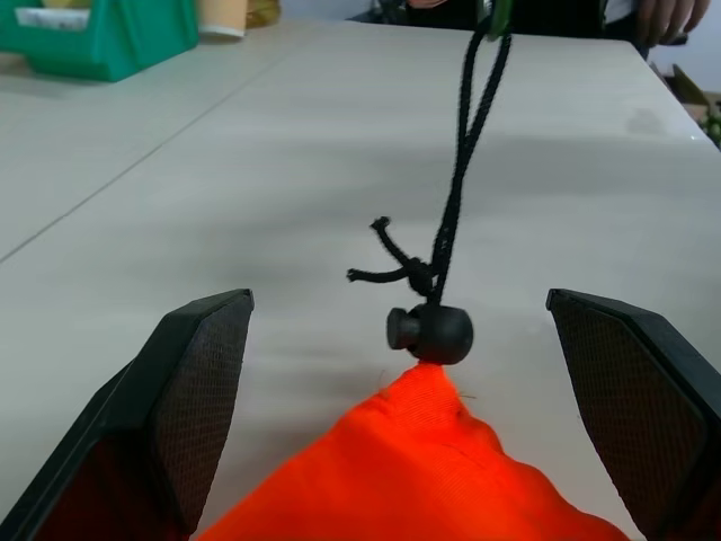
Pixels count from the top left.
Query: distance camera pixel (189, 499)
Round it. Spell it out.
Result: seven centimetres
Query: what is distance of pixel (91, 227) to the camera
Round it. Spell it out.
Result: twenty-four centimetres
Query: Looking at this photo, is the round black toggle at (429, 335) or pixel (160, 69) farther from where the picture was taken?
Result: pixel (160, 69)
